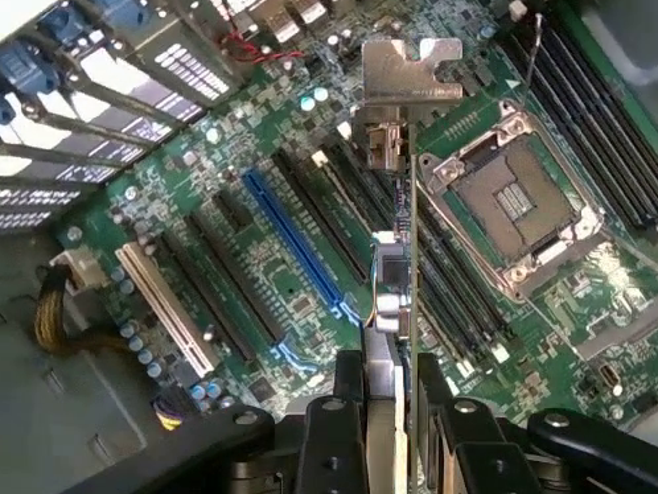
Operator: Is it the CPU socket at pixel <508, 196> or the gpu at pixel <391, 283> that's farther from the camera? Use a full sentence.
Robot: Of the CPU socket at pixel <508, 196> and the gpu at pixel <391, 283>, the camera is farther from the CPU socket.
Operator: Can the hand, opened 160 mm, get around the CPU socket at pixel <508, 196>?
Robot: Yes
